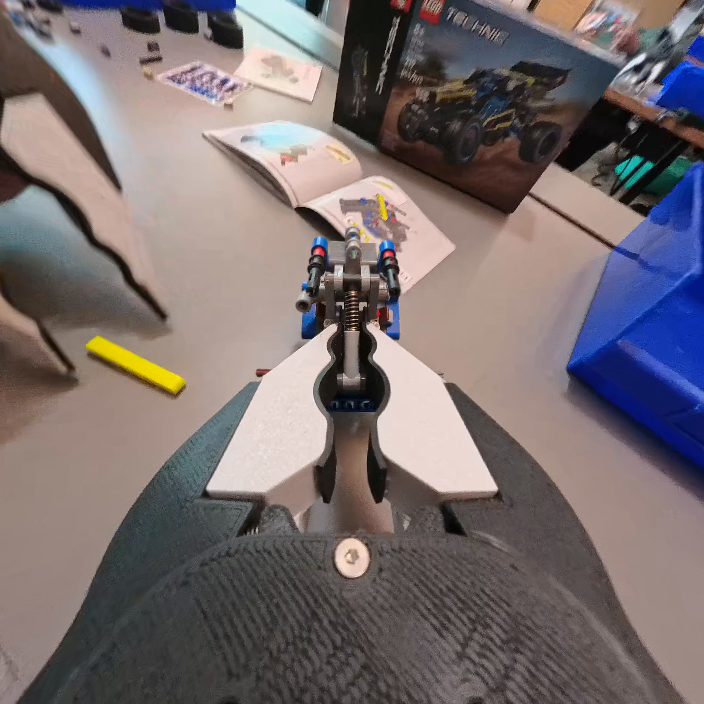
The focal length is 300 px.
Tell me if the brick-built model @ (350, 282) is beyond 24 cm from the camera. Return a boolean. False
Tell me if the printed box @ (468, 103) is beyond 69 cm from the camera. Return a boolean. False
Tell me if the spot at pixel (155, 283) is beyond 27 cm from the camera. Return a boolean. False
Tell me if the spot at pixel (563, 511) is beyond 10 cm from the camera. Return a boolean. False
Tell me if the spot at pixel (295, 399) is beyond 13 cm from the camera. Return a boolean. False
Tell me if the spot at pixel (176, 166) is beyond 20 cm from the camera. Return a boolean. True
